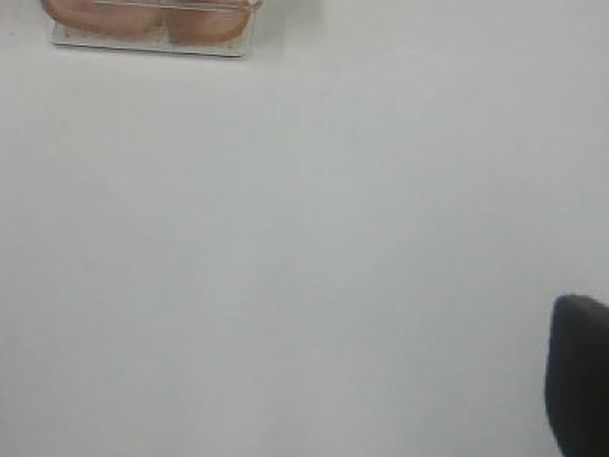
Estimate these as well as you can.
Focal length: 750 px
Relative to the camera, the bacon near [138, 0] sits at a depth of 16.0 inches.
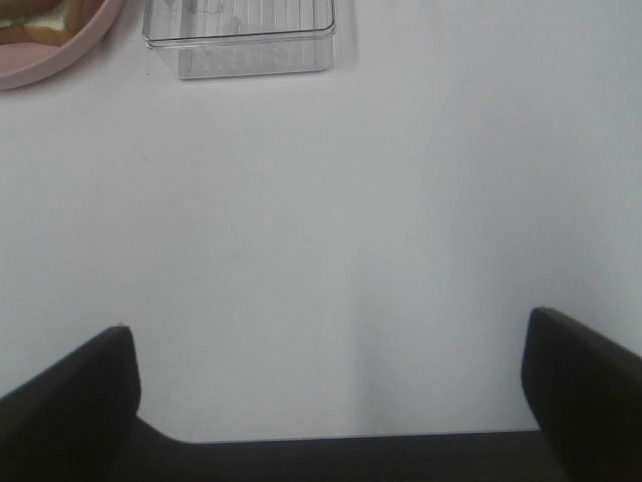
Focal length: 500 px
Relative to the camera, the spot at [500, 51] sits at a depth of 14.9 inches.
